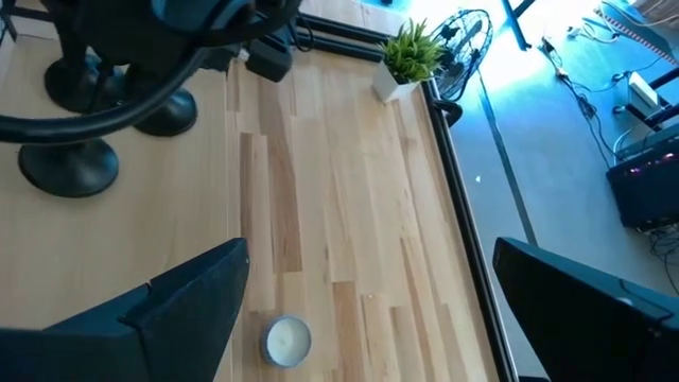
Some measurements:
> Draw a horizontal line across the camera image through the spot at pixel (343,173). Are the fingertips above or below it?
below
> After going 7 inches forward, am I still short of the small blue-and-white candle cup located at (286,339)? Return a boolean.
true
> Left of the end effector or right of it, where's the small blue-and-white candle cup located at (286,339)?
left
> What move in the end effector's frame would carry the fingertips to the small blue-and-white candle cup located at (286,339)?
3.4 inches left, 11.0 inches down and 9.8 inches forward
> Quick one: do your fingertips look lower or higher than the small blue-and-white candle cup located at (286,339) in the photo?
higher
